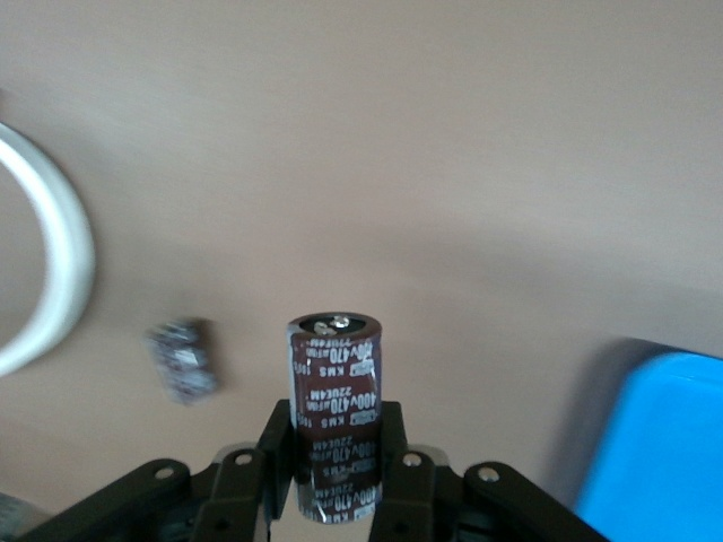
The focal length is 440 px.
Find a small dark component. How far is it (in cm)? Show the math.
Location: (182, 359)
Endpoints: (174, 322), (194, 402)
Apparent size = √((194 − 174)² + (402 − 322)²) = 82 px
Physical size ≈ 5.2 cm
Depth = focal length × physical size / apparent size = 440 × 5.2 / 82 = 27.9 cm
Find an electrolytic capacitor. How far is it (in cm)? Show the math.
Location: (334, 413)
Endpoints: (290, 417), (380, 417)
Apparent size = 380 − 290 = 90 px
Physical size ≈ 2.8 cm
Depth = focal length × physical size / apparent size = 440 × 2.8 / 90 = 13.7 cm
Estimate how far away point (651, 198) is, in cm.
29.6
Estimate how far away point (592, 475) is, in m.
0.303
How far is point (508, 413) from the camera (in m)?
0.321
